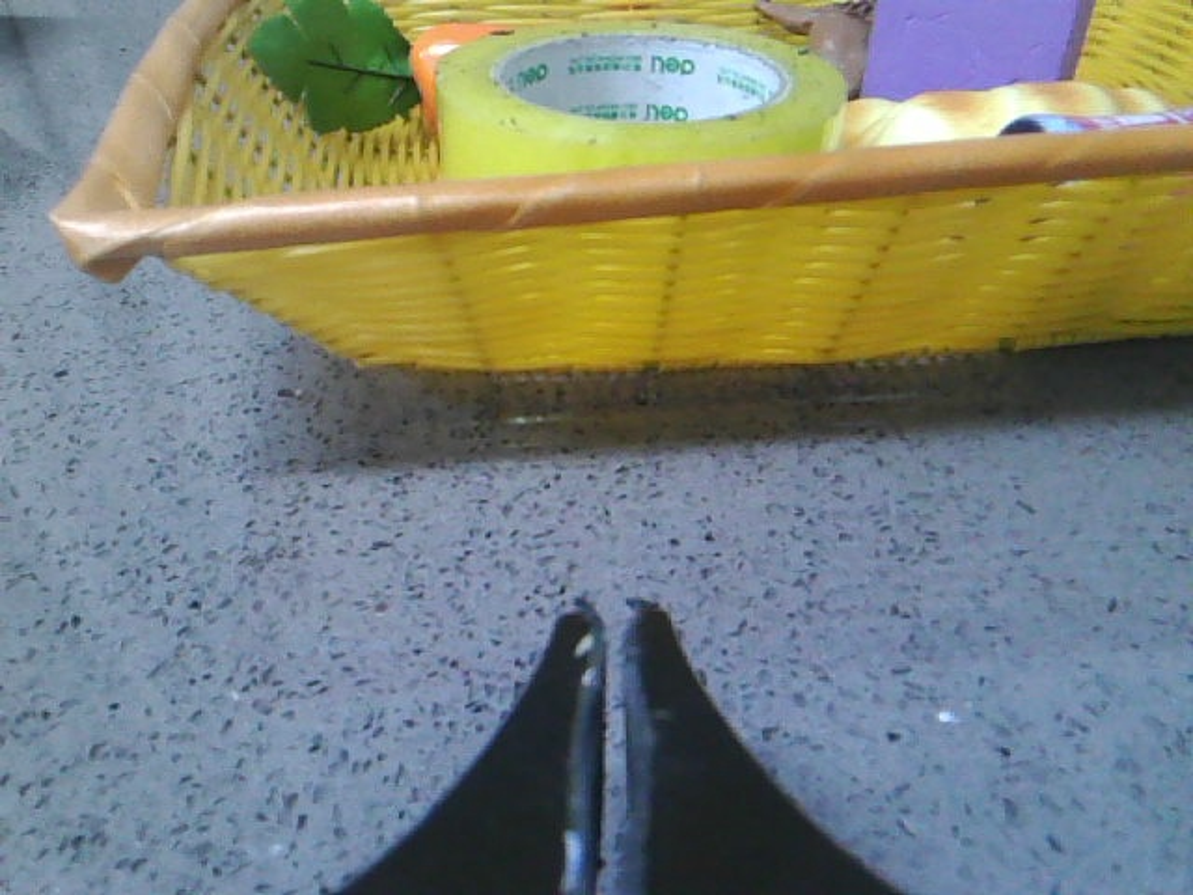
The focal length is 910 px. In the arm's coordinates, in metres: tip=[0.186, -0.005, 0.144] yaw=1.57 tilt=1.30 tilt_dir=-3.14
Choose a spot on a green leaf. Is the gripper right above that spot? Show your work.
Green leaf: pixel (334, 55)
Where the gripper would land: (617, 839)
Gap right in the picture ≈ -0.086 m
Gap up in the picture ≈ 0.253 m
Picture right, in the arm's axes = (cos(yaw), sin(yaw)) = (cos(1.57), sin(1.57)) = (0.001, 1.000)
Picture up, in the arm's axes = (-sin(yaw), cos(yaw)) = (-1.000, 0.001)
Move = gap right × picture right + gap up × picture up = -0.086 × (0.001, 1.000) + 0.253 × (-1.000, 0.001) = (-0.253, -0.086) m
New position = tip + move = (0.186, -0.005) + (-0.253, -0.086) = (-0.067, -0.091) m
Distance to move = √((-0.253)² + (-0.086)²) = 0.267 m
Lined up (within 0.02 m)? 0.267 ≥ 0.02, so no
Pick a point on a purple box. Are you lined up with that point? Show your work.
Purple box: pixel (979, 43)
Where the gripper would land: (617, 839)
Gap right in the picture ≈ 0.125 m
Gap up in the picture ≈ 0.231 m
Picture right, in the arm's axes = (cos(yaw), sin(yaw)) = (cos(1.57), sin(1.57)) = (0.001, 1.000)
Picture up, in the arm's axes = (-sin(yaw), cos(yaw)) = (-1.000, 0.001)
Move = gap right × picture right + gap up × picture up = 0.125 × (0.001, 1.000) + 0.231 × (-1.000, 0.001) = (-0.231, 0.125) m
New position = tip + move = (0.186, -0.005) + (-0.231, 0.125) = (-0.045, 0.120) m
Distance to move = √((-0.231)² + 0.125²) = 0.263 m
Lined up (within 0.02 m)? 0.263 ≥ 0.02, so no
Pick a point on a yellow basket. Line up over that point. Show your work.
Yellow basket: pixel (616, 252)
Where the gripper would land: (617, 839)
Gap right in the picture ≈ 0.004 m
Gap up in the picture ≈ 0.088 m
Picture right, in the arm's axes = (cos(yaw), sin(yaw)) = (cos(1.57), sin(1.57)) = (0.001, 1.000)
Picture up, in the arm's axes = (-sin(yaw), cos(yaw)) = (-1.000, 0.001)
Move = gap right × picture right + gap up × picture up = 0.004 × (0.001, 1.000) + 0.088 × (-1.000, 0.001) = (-0.088, 0.004) m
New position = tip + move = (0.186, -0.005) + (-0.088, 0.004) = (0.098, -0.001) m
Distance to move = √((-0.088)² + 0.004²) = 0.088 m
Lined up before the move (within 0.02 m)? 0.088 ≥ 0.02, so no
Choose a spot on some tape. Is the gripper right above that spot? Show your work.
Tape: pixel (627, 92)
Where the gripper would land: (617, 839)
Gap right in the picture ≈ 0.012 m
Gap up in the picture ≈ 0.223 m
Picture right, in the arm's axes = (cos(yaw), sin(yaw)) = (cos(1.57), sin(1.57)) = (0.001, 1.000)
Picture up, in the arm's axes = (-sin(yaw), cos(yaw)) = (-1.000, 0.001)
Move = gap right × picture right + gap up × picture up = 0.012 × (0.001, 1.000) + 0.223 × (-1.000, 0.001) = (-0.223, 0.012) m
New position = tip + move = (0.186, -0.005) + (-0.223, 0.012) = (-0.037, 0.007) m
Distance to move = √((-0.223)² + 0.012²) = 0.223 m
Lined up (within 0.02 m)? 0.223 ≥ 0.02, so no
